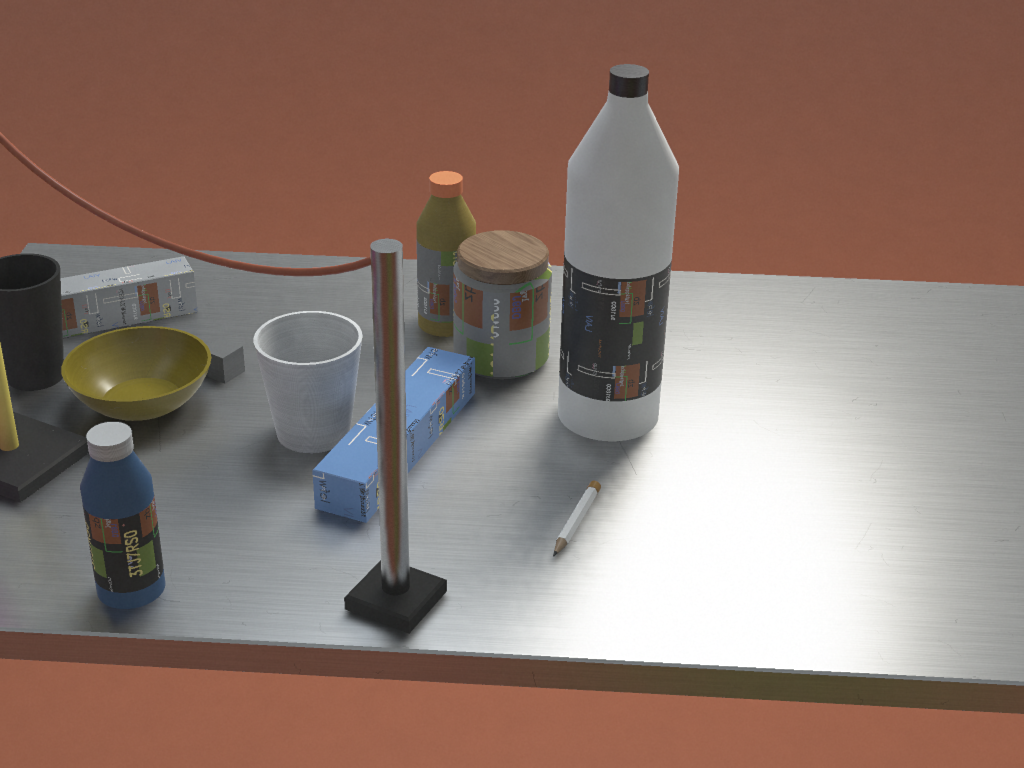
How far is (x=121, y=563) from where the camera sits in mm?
1068

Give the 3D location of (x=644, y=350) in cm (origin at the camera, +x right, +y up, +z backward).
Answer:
(10.9, 2.7, -124.6)

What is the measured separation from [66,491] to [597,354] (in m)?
0.440

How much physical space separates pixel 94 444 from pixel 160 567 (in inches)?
4.63

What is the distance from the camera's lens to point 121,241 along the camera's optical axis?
11.449 feet

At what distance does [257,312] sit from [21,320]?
0.244 m

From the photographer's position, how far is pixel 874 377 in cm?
138.2

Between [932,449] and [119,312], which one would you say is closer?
[932,449]

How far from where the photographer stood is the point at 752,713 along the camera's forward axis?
2.225m

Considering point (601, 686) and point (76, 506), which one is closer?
point (601, 686)

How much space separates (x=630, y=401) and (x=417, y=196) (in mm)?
2529

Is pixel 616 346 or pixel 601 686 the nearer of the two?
pixel 601 686

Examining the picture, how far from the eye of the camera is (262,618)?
3.555 feet

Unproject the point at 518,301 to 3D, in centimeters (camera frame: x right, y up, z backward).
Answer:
(0.6, 7.2, -132.1)

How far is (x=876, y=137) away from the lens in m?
4.105

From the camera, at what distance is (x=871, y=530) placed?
118.6 cm

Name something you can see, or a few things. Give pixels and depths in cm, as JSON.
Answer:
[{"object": "pencil", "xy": [577, 516], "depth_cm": 117.8}, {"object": "bottle", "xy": [440, 251], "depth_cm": 138.3}]

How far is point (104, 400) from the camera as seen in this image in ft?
4.100
